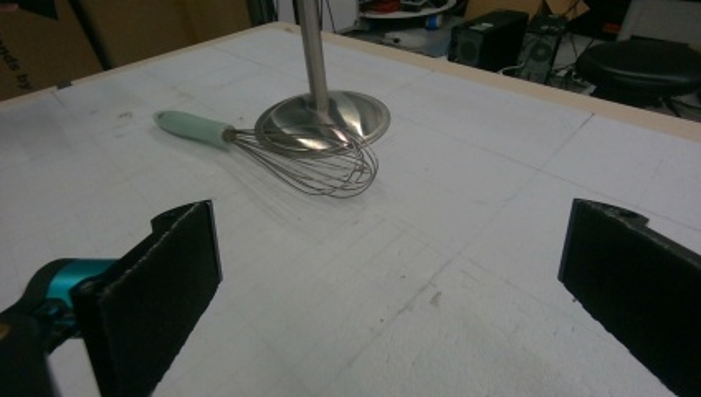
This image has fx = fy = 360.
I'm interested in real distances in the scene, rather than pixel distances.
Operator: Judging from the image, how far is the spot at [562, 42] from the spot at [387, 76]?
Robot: 218.5 centimeters
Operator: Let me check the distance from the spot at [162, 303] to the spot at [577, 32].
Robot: 273.5 centimeters
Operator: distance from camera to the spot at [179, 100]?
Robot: 47.0 centimeters
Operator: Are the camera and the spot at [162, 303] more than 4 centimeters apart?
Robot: yes
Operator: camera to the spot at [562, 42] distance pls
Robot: 212.4 centimeters
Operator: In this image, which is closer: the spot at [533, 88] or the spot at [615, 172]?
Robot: the spot at [615, 172]
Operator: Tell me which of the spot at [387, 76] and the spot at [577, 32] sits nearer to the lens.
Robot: the spot at [387, 76]
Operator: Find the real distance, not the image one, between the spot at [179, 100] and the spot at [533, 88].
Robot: 44.2 centimeters
